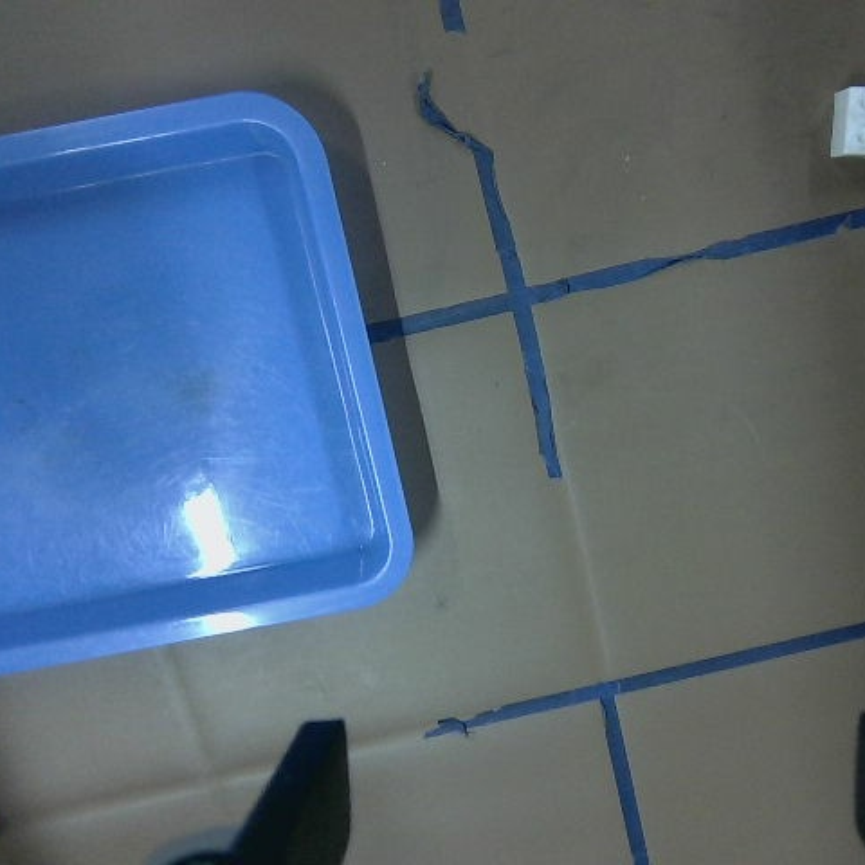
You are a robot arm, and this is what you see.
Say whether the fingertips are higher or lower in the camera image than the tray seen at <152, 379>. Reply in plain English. In the camera image, the fingertips appear lower than the tray seen at <152, 379>.
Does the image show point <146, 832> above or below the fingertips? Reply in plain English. Point <146, 832> appears below the fingertips in the image.
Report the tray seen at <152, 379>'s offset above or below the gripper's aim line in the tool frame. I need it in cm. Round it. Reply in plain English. Roughly 6 cm up.
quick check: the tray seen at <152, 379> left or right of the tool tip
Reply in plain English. Easy: left.
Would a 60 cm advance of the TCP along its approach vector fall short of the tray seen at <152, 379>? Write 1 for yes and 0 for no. 0
